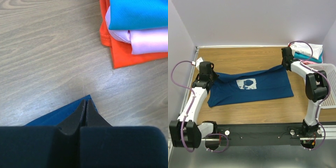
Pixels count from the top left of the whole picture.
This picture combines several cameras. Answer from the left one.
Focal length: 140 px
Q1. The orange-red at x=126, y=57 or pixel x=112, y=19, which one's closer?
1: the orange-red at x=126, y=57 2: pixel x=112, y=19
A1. 2

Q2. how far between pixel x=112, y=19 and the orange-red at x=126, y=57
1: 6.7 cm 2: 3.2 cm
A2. 1

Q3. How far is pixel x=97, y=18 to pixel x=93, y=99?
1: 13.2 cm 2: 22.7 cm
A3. 1

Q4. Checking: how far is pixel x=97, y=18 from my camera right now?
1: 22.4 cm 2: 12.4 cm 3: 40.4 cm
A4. 1

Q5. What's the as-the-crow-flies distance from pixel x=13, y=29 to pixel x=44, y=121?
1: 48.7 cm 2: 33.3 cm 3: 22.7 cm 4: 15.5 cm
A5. 4

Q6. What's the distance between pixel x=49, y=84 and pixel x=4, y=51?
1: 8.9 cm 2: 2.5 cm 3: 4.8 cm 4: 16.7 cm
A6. 1

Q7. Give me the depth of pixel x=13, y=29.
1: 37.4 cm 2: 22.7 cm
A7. 2

